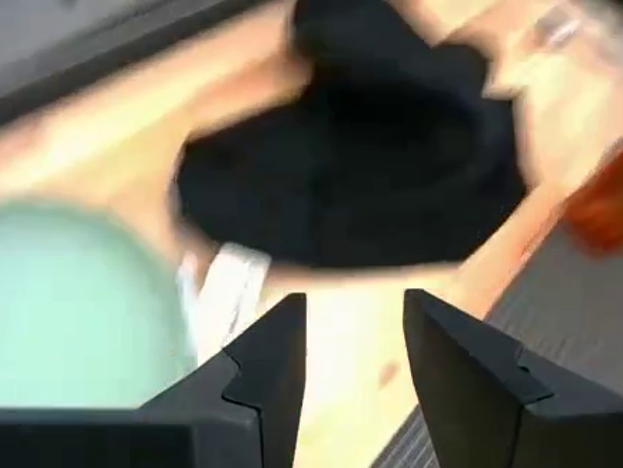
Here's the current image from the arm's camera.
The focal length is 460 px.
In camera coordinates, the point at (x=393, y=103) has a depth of 35.8 cm.
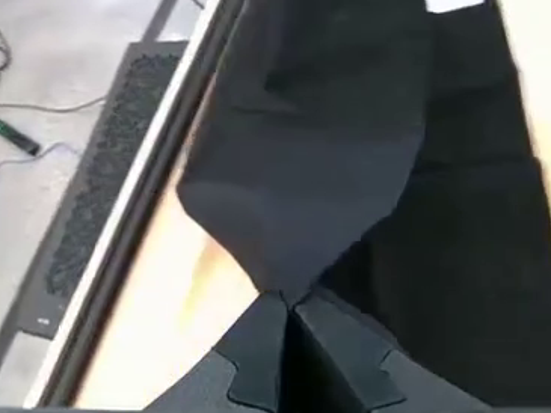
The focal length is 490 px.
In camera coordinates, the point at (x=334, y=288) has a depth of 33.7 cm.
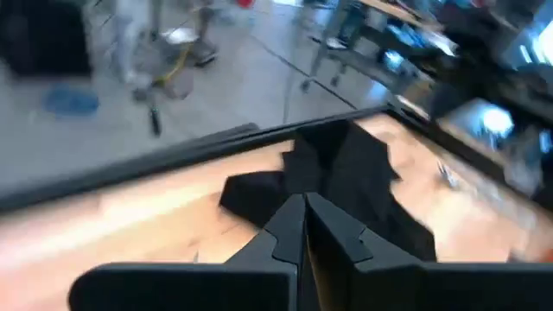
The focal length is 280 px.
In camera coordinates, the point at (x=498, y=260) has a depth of 38.2 cm.
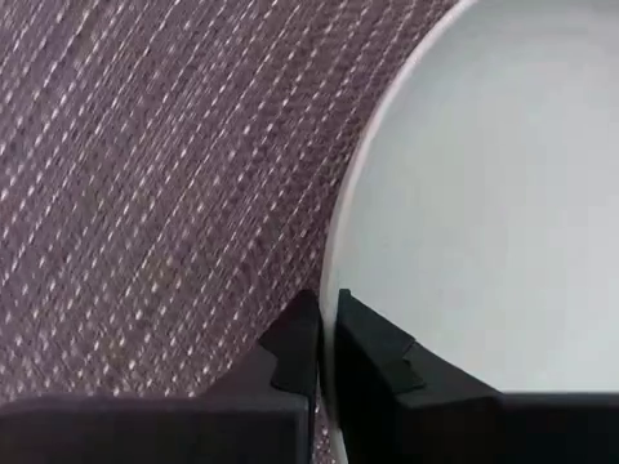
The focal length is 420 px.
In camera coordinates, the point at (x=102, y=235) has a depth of 13.8 cm.
